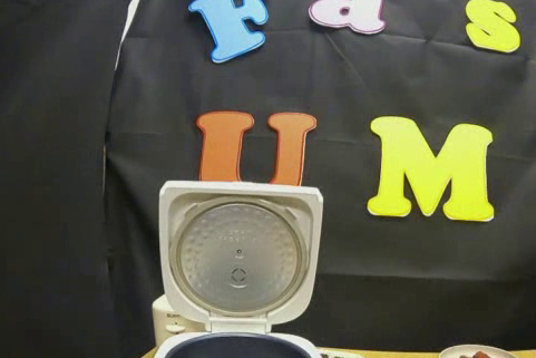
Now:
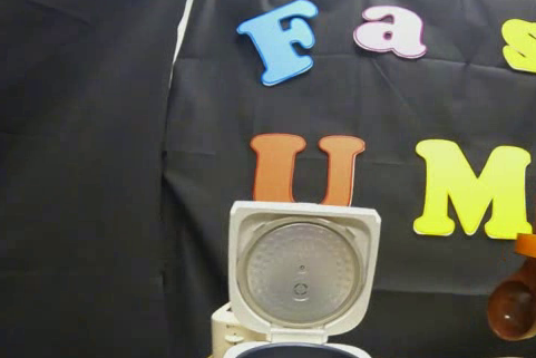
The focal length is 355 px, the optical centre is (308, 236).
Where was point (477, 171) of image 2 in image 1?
[435, 149]
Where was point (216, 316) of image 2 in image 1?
[157, 304]
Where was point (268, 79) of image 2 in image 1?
[217, 56]
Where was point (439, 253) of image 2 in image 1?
[395, 235]
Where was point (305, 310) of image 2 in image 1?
[245, 297]
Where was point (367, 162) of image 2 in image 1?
[318, 140]
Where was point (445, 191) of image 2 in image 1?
[401, 170]
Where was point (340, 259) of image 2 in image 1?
[280, 242]
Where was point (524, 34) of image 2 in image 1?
[489, 12]
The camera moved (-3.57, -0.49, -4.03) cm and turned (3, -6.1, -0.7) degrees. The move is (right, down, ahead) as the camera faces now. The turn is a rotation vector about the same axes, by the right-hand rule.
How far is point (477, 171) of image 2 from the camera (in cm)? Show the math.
Same point in image 1: (435, 149)
Lens distortion: too large to triangulate
Depth by eye ~ 86.7 cm
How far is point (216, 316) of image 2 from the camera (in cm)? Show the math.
Same point in image 1: (157, 304)
Lens distortion: too large to triangulate
Depth by eye ~ 64.1 cm
